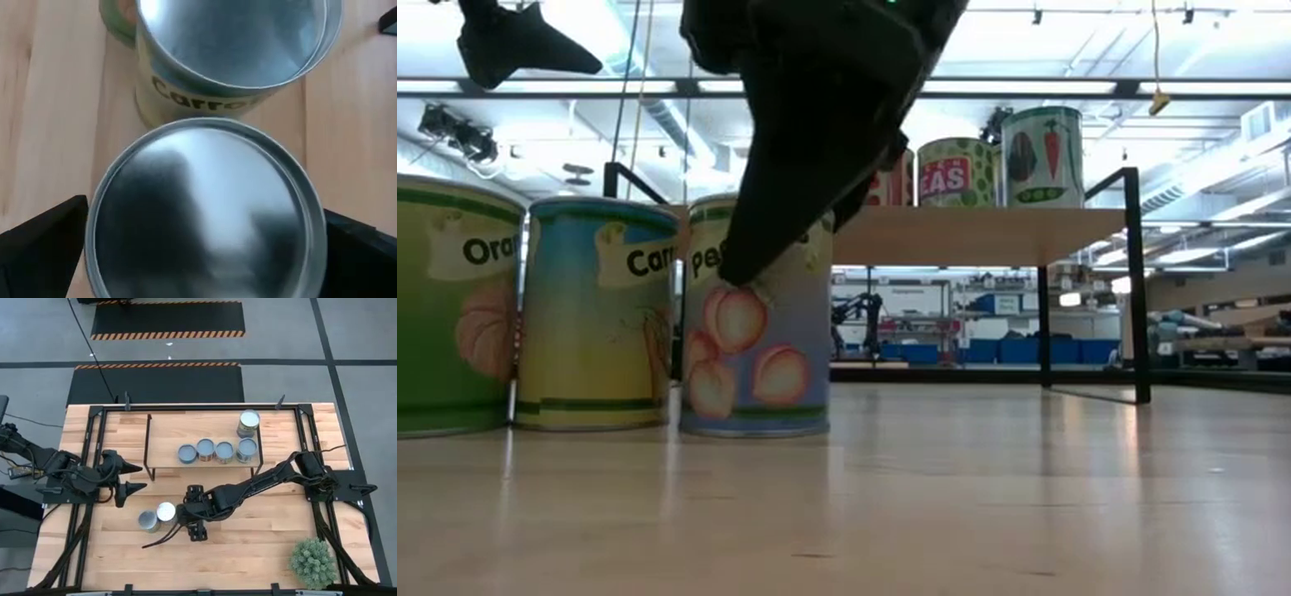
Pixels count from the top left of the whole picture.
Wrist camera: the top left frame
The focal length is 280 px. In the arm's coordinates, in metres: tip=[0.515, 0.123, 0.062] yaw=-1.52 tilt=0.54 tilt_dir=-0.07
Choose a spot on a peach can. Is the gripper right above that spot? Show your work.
Peach can: pixel (205, 233)
Where the gripper would land: (187, 205)
Error right in the picture ≈ 0.000 m
Error up in the picture ≈ -0.008 m
Picture right, in the arm's axes = (cos(yaw), sin(yaw)) = (cos(-1.52), sin(-1.52)) = (0.051, -0.999)
Picture up, in the arm's axes = (-sin(yaw), cos(yaw)) = (0.999, 0.051)
Move = error right · picture right + error up · picture up = 0.000 · (0.051, -0.999) + (-0.008) · (0.999, 0.051) = (-0.008, 0.000) m
Target = tip + move = (0.515, 0.123) + (-0.008, 0.000) = (0.507, 0.123) m
Distance to move = √((-0.008)² + 0.000²) = 0.008 m
Lined up (within 0.02 m)? 0.008 < 0.02, so yes
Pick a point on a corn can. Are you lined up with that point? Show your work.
Corn can: pixel (231, 52)
Where the gripper would land: (187, 205)
Error right in the picture ≈ 0.009 m
Error up in the picture ≈ 0.047 m
Picture right, in the arm's axes = (cos(yaw), sin(yaw)) = (cos(-1.52), sin(-1.52)) = (0.051, -0.999)
Picture up, in the arm's axes = (-sin(yaw), cos(yaw)) = (0.999, 0.051)
Move = error right · picture right + error up · picture up = 0.009 · (0.051, -0.999) + 0.047 · (0.999, 0.051) = (0.047, -0.007) m
Target = tip + move = (0.515, 0.123) + (0.047, -0.007) = (0.562, 0.116) m
Distance to move = √(0.047² + (-0.007)²) = 0.048 m
Lined up (within 0.02 m)? 0.048 ≥ 0.02, so no
